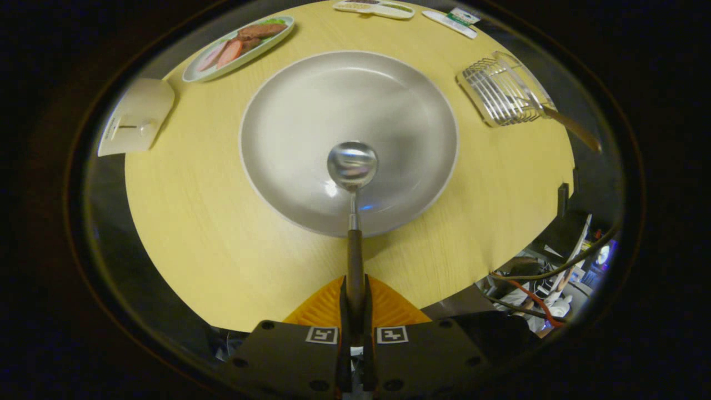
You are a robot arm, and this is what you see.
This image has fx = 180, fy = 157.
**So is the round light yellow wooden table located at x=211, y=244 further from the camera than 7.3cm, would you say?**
yes

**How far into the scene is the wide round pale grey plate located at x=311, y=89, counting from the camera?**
roughly 14.7cm

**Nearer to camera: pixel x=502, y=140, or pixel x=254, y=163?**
pixel x=254, y=163

